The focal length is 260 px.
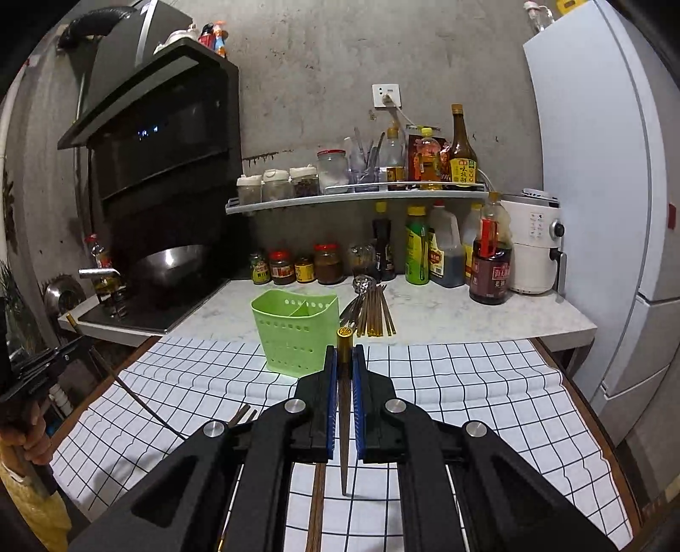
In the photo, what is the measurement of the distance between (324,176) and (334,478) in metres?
0.73

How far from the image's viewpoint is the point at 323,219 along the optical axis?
84.9 centimetres

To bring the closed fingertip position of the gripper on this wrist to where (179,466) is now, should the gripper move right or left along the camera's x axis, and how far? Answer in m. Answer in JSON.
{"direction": "left", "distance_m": 0.040}

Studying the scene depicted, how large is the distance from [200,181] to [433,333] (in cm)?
90.7

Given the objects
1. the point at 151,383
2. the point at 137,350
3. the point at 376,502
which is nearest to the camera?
the point at 376,502

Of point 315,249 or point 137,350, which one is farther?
point 315,249

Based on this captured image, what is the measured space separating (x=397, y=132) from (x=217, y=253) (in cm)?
76.7

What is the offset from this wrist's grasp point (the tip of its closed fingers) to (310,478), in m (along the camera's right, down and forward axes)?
(-0.041, 0.192, 0.127)

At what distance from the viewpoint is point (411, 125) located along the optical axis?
64.9 centimetres

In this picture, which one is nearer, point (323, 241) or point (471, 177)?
point (471, 177)

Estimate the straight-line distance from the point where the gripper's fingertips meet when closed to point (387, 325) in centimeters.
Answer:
46.7

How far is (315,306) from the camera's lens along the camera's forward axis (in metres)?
0.47

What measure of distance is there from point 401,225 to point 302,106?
0.52m

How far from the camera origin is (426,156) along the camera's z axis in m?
0.64

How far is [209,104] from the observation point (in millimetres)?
651

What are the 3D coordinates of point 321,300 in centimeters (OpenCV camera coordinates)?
(-3.8, 1.9, 45.8)

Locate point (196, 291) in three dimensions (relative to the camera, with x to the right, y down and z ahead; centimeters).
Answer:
(-53.2, 0.3, 84.0)

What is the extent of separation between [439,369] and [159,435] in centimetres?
49.5

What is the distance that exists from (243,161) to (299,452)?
3.134 ft

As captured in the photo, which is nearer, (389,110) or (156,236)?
(389,110)

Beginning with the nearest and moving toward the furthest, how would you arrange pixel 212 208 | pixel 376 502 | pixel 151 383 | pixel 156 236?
pixel 376 502, pixel 151 383, pixel 212 208, pixel 156 236

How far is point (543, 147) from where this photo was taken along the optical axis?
60.4cm

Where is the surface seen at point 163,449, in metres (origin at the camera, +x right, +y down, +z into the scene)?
(-0.271, 0.241, 0.269)

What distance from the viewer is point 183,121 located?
26.75 inches

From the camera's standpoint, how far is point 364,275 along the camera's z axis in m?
0.80

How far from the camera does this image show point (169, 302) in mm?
762

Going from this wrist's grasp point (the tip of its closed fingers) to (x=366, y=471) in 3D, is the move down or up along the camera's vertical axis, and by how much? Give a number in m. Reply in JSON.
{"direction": "down", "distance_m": 0.184}
